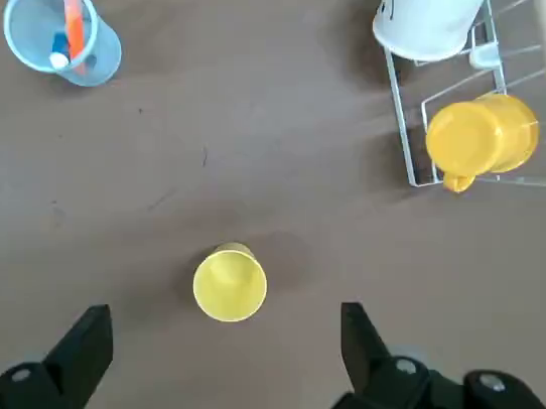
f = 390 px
1. If you guide a person sharing the camera's view toward the blue IKEA cup at x=33, y=13 by clock directions, with 12 straight ahead, is it closer to 9 o'clock or 3 o'clock?
9 o'clock
2. If the yellow IKEA cup at x=488, y=134 were pushed directly away from the blue IKEA cup at x=33, y=13, would it move to the right or left in the image?
right
3. As the camera sees it, are both 'the gripper isn't left of the yellow IKEA cup at x=488, y=134' and 'the yellow IKEA cup at x=488, y=134 isn't right of the gripper' true?
no
